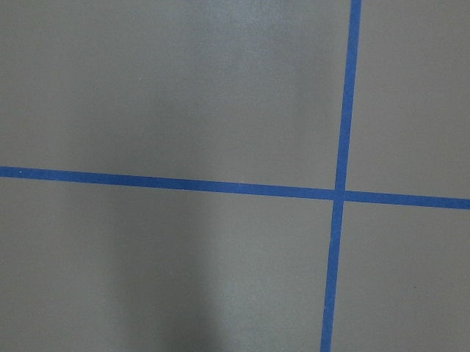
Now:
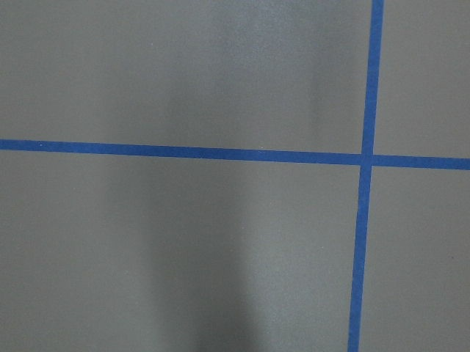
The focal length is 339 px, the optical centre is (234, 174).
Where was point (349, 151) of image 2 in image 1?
[323, 187]
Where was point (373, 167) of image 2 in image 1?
[345, 202]
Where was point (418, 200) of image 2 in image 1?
[386, 234]
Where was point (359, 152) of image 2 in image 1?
[332, 188]
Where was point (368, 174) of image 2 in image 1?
[340, 208]
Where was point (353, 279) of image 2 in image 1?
[324, 307]
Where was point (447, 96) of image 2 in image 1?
[413, 138]
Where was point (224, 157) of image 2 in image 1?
[204, 189]
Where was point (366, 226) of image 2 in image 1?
[337, 258]
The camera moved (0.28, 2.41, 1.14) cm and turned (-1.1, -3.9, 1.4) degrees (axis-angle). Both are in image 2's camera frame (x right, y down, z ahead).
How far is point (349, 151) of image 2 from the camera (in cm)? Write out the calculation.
Match in image 1: (323, 187)
Lens distortion: small
With the camera's turn undone = (323, 187) rotated by (1.1, 3.9, -1.4) degrees = (348, 178)
Parallax in y = 178 − 151 = 27 px
Pixels from centre = 178 − 174 = 4 px
Depth = (focal length × move down − pixels from centre × move ahead) / parallax = (339 × 2.41 − 4 × 1.14) / 27 = (816.99 − 4.56) / 27 = 812.43 / 27 = 30.1 cm
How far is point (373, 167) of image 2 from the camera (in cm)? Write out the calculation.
Match in image 1: (345, 202)
Lens distortion: small
With the camera's turn undone = (345, 202) rotated by (1.1, 3.9, -1.4) degrees = (372, 193)
Parallax in y = 193 − 167 = 26 px
Pixels from centre = 193 − 174 = 19 px
Depth = (focal length × move down − pixels from centre × move ahead) / parallax = (339 × 2.41 − 19 × 1.14) / 26 = (816.99 − 21.66) / 26 = 795.33 / 26 = 30.6 cm
